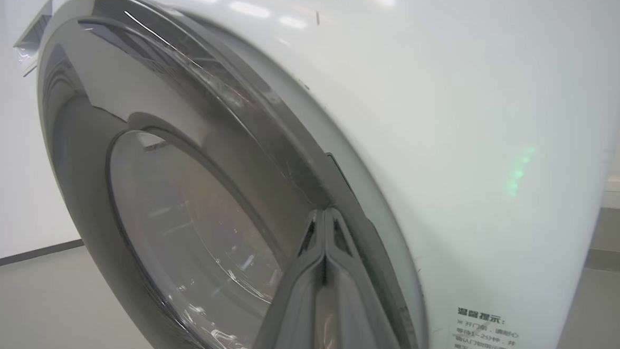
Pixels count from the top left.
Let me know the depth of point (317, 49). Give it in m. 0.164 m from the camera.
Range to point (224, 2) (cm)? Depth: 18.8 cm.
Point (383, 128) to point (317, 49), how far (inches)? It's about 2.5 in.
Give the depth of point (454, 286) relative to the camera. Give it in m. 0.157 m from the camera.
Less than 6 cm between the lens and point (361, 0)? No.
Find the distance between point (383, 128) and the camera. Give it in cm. The depth is 15.3 cm.
